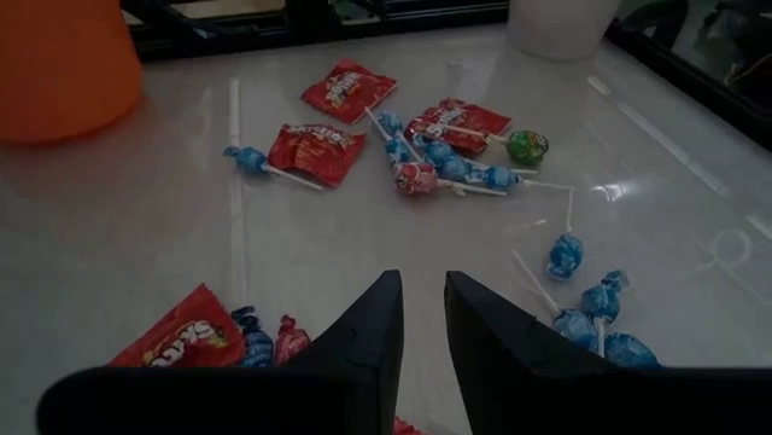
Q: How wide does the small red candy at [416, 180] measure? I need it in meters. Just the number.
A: 0.032
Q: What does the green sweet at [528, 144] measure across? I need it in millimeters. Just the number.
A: 30
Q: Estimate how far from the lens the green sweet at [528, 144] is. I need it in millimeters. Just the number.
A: 321
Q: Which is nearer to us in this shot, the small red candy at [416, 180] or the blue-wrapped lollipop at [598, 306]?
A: blue-wrapped lollipop
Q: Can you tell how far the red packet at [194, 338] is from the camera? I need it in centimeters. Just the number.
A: 20.3
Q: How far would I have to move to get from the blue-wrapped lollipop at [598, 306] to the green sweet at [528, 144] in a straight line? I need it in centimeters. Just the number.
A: 14.6
